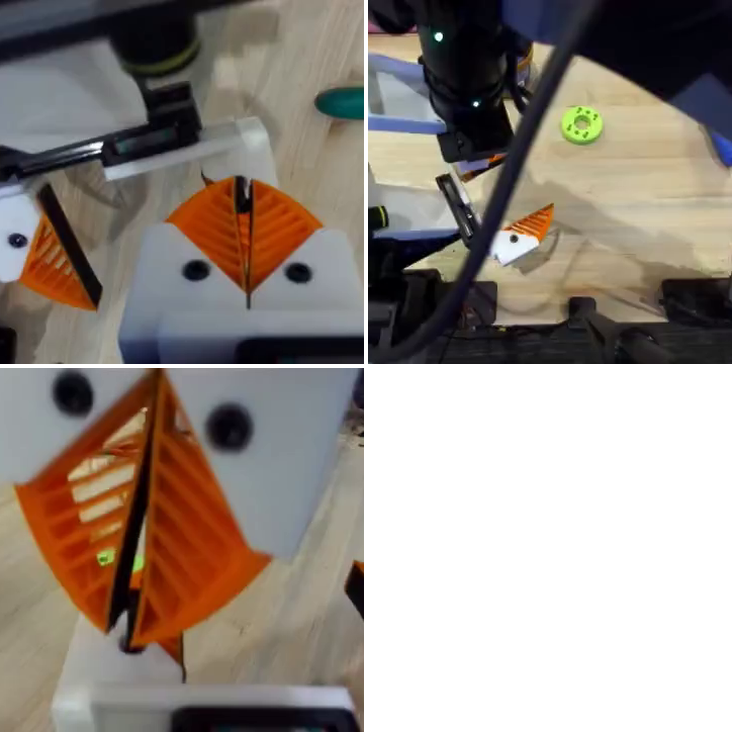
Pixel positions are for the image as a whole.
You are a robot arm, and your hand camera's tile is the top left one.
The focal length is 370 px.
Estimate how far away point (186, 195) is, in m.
0.409
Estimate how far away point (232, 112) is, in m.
0.383
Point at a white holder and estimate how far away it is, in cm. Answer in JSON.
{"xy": [235, 143], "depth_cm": 19.3}
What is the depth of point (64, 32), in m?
0.063
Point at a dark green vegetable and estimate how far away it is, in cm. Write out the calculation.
Position in the image: (357, 101)
Edge pixels: (358, 86), (358, 119)
Span in pixels = 119 − 86 = 33 px
Actual span ≈ 3.3 cm
Depth = focal length × actual span ÷ span in pixels = 370 × 3.3 ÷ 33 = 37.0 cm
